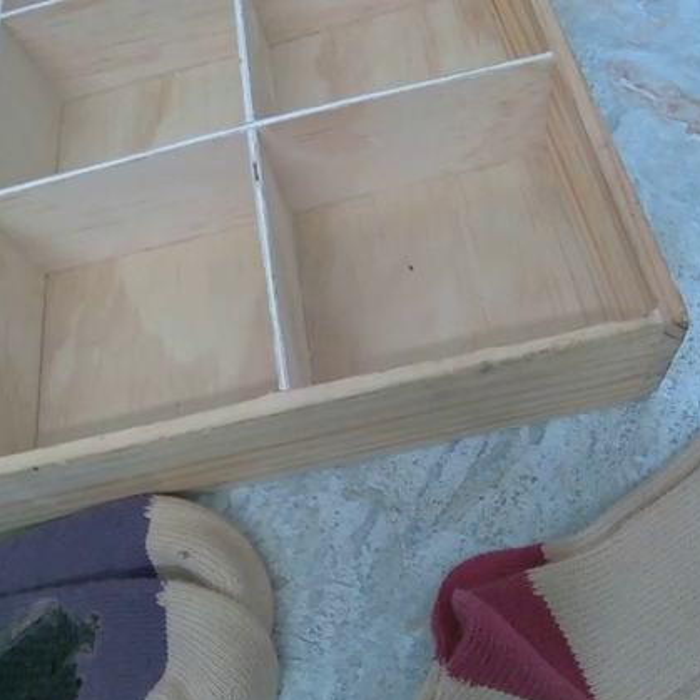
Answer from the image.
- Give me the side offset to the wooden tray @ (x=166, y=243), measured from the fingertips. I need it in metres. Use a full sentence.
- The lateral move that lines the hand up with the wooden tray @ (x=166, y=243) is 0.094 meters left.
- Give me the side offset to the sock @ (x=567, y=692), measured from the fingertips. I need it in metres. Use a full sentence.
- The lateral move that lines the hand up with the sock @ (x=567, y=692) is 0.048 meters right.
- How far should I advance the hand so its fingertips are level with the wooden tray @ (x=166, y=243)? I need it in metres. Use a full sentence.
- The forward offset of the wooden tray @ (x=166, y=243) from the gripper's fingertips along the tool axis is 0.203 meters.
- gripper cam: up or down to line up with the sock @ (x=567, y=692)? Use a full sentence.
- As shown by the wrist cam, the gripper reaches the sock @ (x=567, y=692) in aim by moving down.
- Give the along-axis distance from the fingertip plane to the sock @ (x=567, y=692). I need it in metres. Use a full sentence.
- The fingertips would draw even with the sock @ (x=567, y=692) after a forward move of 0.053 meters.
